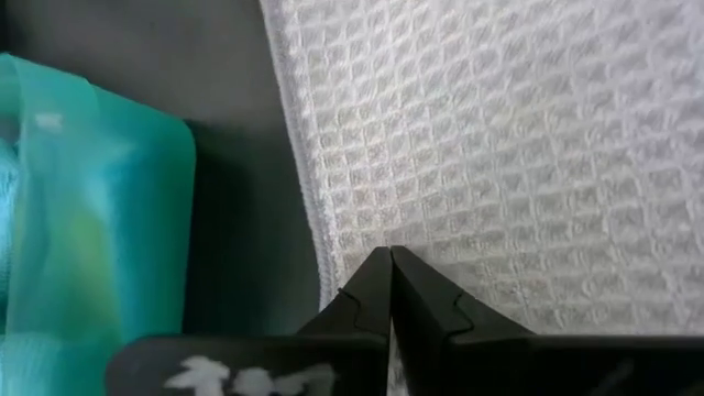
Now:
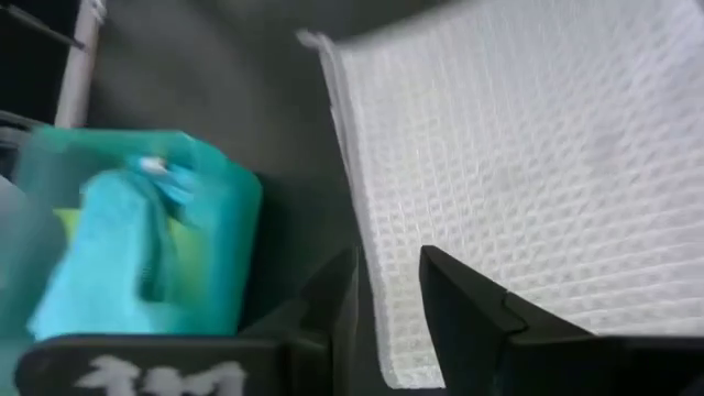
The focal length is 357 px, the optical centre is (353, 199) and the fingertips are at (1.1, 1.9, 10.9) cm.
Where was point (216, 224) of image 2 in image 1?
[110, 202]
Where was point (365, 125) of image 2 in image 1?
[304, 34]
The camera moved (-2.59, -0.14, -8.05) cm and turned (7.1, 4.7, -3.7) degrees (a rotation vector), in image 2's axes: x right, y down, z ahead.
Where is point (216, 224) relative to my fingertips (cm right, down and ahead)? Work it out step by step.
In image 1: (110, 202)
Lens distortion: small
Corrected for the turn = (110, 202) rotated by (-7.1, -4.7, 3.7) degrees = (62, 230)
Shift in x = 62 - 216 = -154 px
Pixels from centre = 62 - 353 = -291 px
Depth = (focal length * move right - pixels from centre * move ahead) / shift = (357 * (-2.59) - (-291) * (-8.05)) / (-154) = (-924.63 - 2342.55) / (-154) = -3267.18 / (-154) = 21.2 cm
Right of the camera = (x - centre x) * depth / focal length = (216 - 353) * 21.2 / 357 = -8.1 cm
Down from the camera = (y - centre y) * depth / focal length = (224 - 199) * 21.2 / 357 = 1.5 cm
Offset = (right, down, depth) - fingertips = (-8.1, 1.5, 21.2) - (1.1, 1.9, 10.9) = (-9.2, -0.4, 10.3) cm
Between the fingers? no
